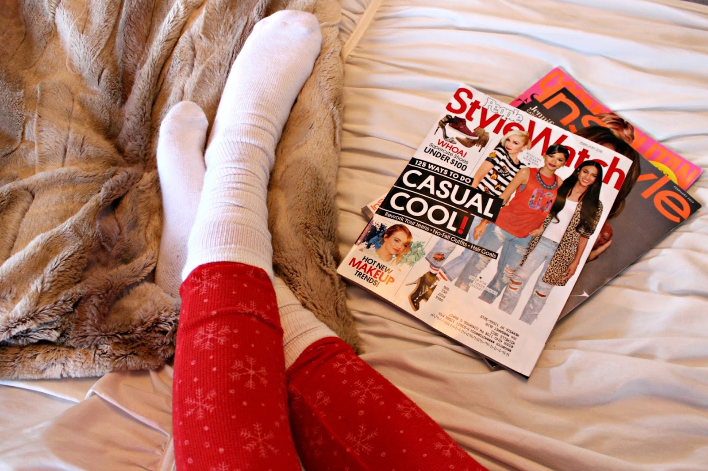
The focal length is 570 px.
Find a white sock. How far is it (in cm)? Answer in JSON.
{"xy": [251, 141], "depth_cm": 65.5}
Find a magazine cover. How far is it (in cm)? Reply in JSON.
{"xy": [488, 228], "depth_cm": 64.2}
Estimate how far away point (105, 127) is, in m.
0.698
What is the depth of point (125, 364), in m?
0.548
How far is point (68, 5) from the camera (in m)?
0.718
